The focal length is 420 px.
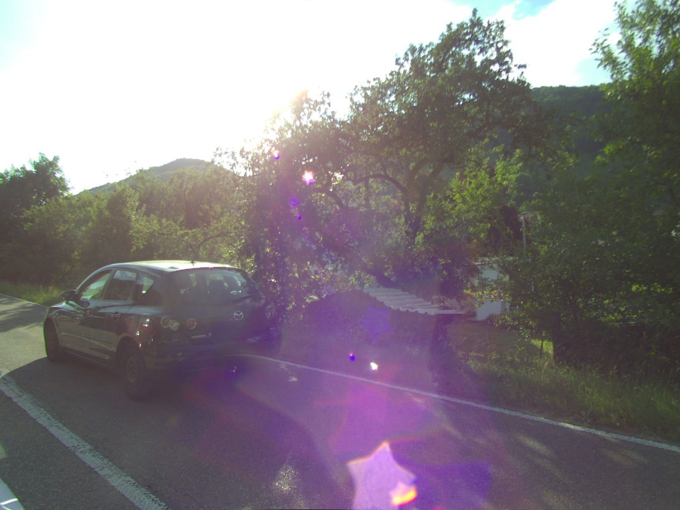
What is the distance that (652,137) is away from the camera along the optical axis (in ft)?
18.7

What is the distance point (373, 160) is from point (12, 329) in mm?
9149

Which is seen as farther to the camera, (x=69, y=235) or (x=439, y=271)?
(x=69, y=235)

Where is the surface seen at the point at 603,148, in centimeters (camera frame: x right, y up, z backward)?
(378, 150, -639)

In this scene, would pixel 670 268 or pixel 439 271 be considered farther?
pixel 439 271

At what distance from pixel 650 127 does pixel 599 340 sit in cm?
336

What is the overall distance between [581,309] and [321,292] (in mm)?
4458

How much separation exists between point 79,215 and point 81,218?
1.27m

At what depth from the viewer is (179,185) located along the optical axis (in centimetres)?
2082

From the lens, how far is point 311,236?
882 centimetres

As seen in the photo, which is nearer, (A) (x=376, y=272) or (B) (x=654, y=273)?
(B) (x=654, y=273)

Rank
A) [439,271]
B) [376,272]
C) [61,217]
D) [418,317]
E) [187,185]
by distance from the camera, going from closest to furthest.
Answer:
[418,317] < [439,271] < [376,272] < [187,185] < [61,217]

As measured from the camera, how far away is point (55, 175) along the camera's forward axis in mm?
29504

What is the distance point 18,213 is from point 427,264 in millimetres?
28749

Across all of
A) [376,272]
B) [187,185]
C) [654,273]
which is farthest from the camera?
[187,185]

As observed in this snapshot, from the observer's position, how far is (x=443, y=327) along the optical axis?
848cm

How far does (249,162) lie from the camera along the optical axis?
12.1 metres

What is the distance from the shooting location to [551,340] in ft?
43.2

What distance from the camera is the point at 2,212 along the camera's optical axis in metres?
26.0

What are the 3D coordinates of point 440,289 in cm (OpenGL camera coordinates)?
(245, -82, -1066)

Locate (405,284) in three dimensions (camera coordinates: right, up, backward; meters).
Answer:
(1.70, -0.76, -11.28)

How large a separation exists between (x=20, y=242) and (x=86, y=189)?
6958 millimetres

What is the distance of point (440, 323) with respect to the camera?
841cm
